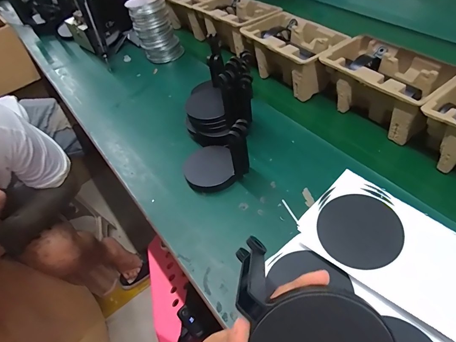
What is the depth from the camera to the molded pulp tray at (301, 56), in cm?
73.3
